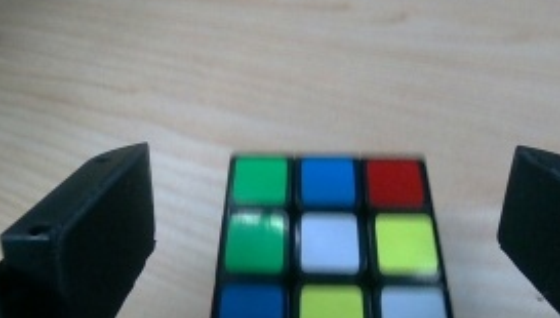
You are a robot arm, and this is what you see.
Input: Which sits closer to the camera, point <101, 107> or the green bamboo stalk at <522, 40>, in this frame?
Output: not in the image
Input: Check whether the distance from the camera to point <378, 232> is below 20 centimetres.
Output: yes
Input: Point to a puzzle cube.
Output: <327, 259>
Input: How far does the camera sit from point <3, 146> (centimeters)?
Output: 20.5
